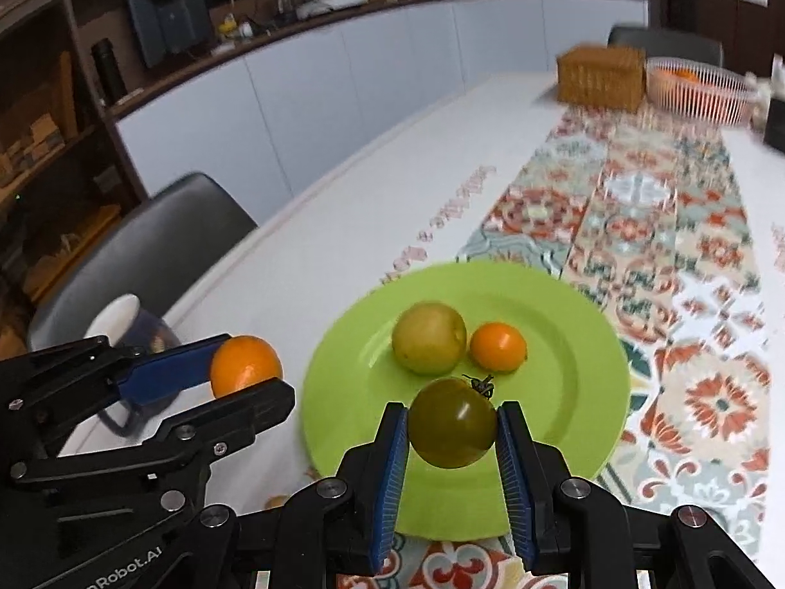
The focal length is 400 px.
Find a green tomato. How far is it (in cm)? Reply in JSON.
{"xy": [453, 422], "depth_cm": 10.9}
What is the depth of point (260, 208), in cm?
100.8
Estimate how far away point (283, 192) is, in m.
1.064
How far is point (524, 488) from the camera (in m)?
0.078
